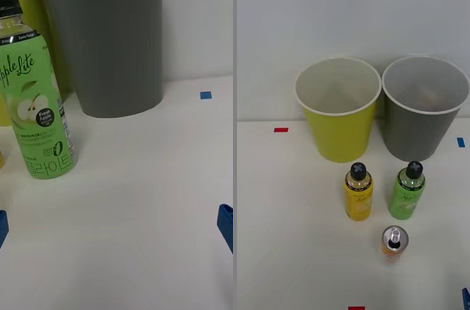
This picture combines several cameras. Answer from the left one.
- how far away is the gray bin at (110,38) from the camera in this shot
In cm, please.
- 40.9 cm
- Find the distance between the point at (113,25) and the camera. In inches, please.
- 15.7 in
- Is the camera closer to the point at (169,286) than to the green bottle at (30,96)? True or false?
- true
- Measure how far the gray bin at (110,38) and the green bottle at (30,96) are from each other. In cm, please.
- 17.7 cm
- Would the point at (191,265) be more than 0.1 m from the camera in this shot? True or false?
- true
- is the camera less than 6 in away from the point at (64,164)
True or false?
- false
